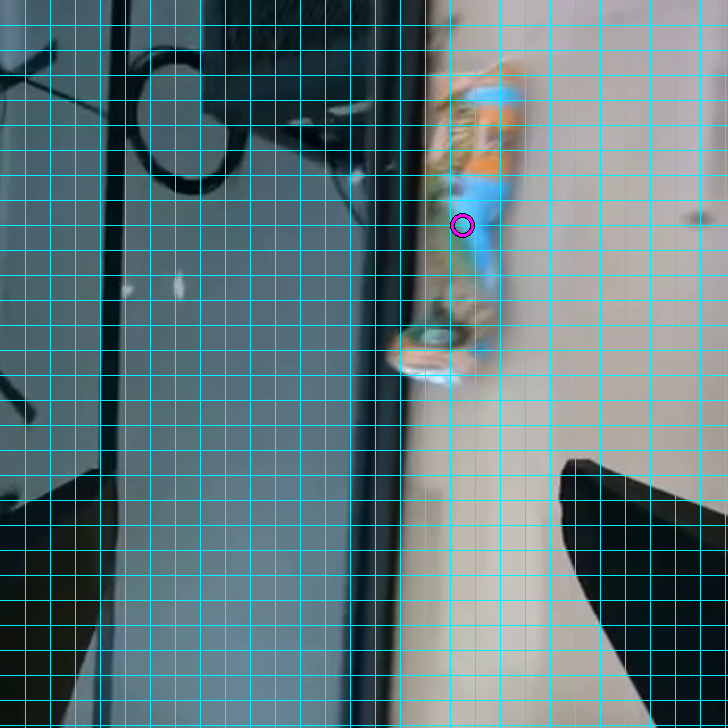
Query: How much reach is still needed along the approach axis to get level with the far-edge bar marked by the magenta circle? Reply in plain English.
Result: Looks like 17 cm.
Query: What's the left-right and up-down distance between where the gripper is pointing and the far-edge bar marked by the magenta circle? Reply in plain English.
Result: Translate 7 cm right and 2 cm up.
